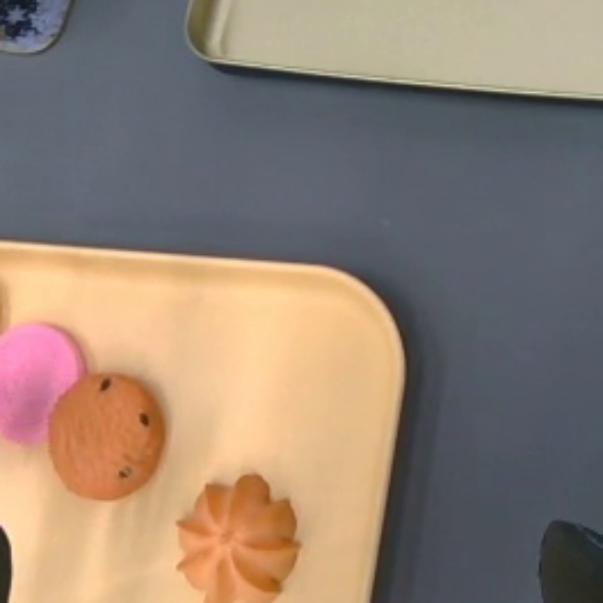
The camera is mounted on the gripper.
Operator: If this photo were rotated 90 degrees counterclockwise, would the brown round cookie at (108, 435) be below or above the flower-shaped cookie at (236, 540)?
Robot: Below.
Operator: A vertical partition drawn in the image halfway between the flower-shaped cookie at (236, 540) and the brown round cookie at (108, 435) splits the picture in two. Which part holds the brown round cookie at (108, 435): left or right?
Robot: Left.
